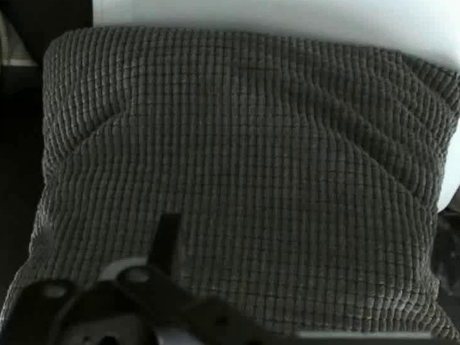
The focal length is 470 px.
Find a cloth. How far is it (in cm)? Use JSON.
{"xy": [268, 135], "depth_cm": 52.3}
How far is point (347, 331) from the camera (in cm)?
45.7
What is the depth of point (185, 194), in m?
0.510
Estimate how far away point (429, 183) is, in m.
0.539
